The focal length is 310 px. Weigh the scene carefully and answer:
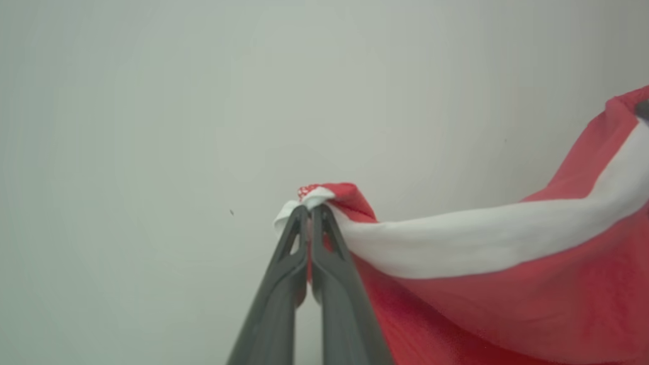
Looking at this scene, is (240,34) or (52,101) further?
(240,34)

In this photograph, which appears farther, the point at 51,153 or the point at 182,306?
the point at 182,306

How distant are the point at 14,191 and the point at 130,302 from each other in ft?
0.674

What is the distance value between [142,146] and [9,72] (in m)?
0.163

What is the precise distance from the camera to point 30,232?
35.0 cm

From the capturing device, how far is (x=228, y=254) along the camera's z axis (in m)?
0.456

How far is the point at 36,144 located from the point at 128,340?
296mm

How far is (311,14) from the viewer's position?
0.470 meters

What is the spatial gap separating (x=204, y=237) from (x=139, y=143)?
15.8cm

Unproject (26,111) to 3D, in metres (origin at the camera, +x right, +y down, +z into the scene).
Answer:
(-0.360, -0.087, 0.339)

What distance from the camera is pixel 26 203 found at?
1.145ft

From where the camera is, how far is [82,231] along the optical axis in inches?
14.71

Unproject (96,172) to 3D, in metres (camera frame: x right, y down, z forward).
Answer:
(-0.300, -0.015, 0.378)

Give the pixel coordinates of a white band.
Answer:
(500, 237)

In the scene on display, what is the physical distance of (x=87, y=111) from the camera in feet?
1.204

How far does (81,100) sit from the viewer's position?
0.363 metres

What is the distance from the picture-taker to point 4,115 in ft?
1.077
